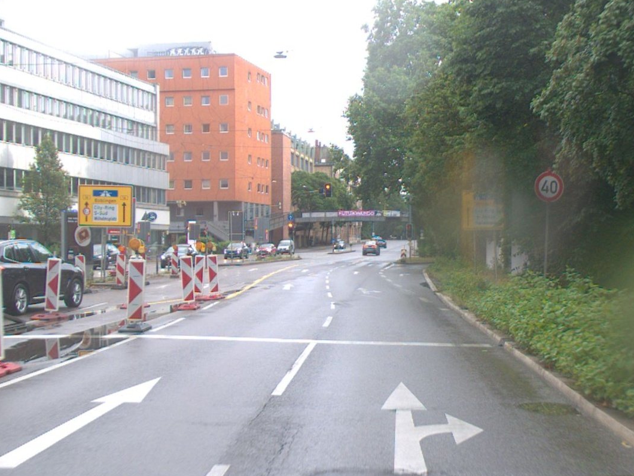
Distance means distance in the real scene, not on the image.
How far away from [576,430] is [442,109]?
3416 cm

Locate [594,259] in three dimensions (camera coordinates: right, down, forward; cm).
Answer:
(775, 58, 2647)

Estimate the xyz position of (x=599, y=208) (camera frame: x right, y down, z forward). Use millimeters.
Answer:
(7079, -707, 23713)

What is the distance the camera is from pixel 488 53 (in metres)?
24.3

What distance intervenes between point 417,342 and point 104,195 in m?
23.1

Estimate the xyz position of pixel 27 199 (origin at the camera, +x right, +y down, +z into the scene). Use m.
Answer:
(-22.23, -2.82, 77.18)

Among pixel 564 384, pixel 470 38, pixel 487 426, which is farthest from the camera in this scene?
pixel 470 38

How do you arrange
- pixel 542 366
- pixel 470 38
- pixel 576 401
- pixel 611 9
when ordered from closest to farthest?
pixel 576 401 → pixel 542 366 → pixel 611 9 → pixel 470 38

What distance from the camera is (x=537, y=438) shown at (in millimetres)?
8086

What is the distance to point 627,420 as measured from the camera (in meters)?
8.33

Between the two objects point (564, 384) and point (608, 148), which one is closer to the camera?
point (564, 384)

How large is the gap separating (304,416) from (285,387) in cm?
188

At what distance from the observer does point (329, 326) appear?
20.0 m

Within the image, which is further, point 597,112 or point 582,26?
point 597,112

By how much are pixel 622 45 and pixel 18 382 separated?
9.46 meters

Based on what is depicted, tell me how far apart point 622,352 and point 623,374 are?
0.40m

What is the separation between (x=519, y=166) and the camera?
2545 cm

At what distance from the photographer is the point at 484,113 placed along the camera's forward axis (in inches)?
1019

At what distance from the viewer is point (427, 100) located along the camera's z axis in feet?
133

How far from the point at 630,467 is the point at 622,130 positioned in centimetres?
842

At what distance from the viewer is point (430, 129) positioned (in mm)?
40516

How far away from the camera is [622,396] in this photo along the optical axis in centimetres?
893

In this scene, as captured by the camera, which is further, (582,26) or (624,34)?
(582,26)
